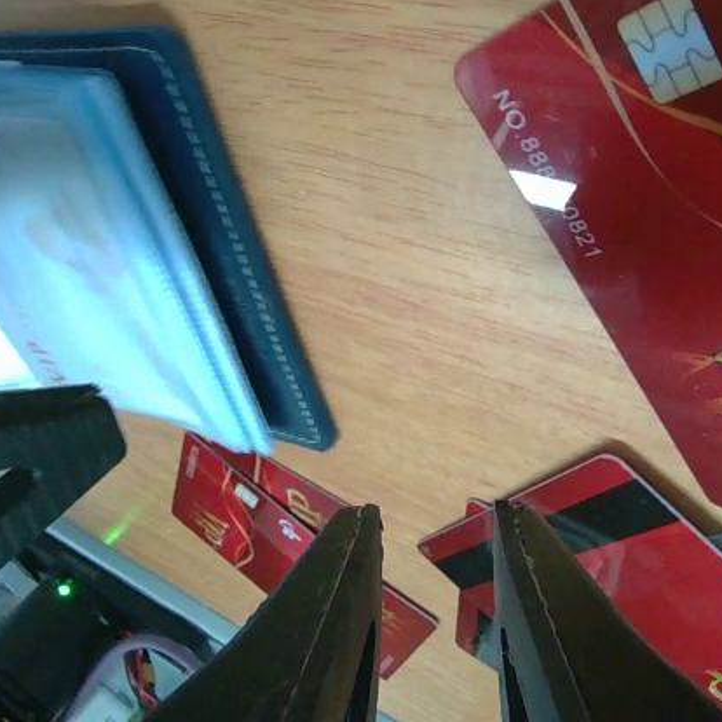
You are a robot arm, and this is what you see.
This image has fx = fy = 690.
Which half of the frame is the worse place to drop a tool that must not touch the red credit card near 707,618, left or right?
Right
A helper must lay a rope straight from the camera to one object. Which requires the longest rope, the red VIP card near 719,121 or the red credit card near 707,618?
The red credit card
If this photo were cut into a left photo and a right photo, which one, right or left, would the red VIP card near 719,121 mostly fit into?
Right
